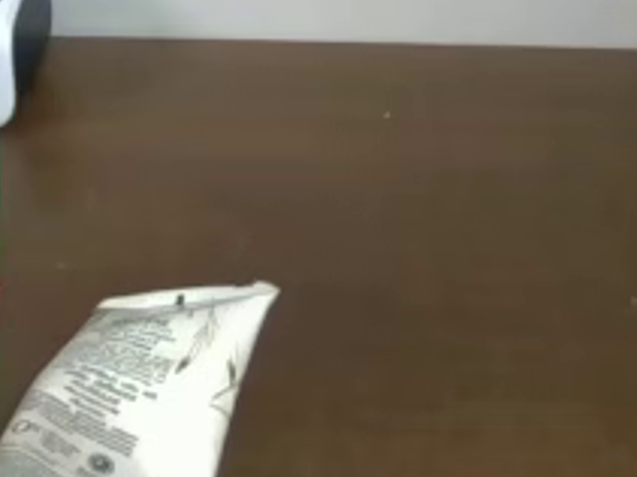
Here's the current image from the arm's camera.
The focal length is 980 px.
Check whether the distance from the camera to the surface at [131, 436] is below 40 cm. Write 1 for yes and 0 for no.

1

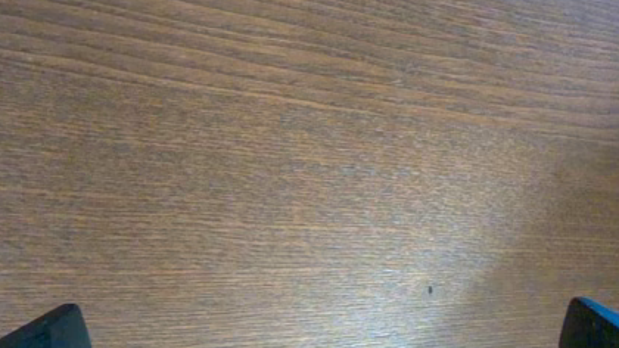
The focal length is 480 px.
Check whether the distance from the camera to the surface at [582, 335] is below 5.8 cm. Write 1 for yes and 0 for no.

0

